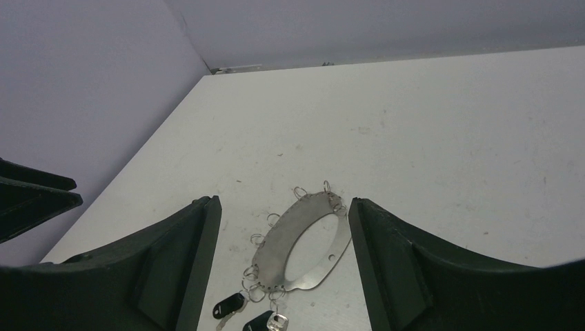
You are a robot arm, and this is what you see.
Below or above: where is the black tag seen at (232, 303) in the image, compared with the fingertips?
The black tag seen at (232, 303) appears below the fingertips in the image.
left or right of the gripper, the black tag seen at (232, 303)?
I'd say left.
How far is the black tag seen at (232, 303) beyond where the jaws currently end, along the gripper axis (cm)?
3.4 cm forward.
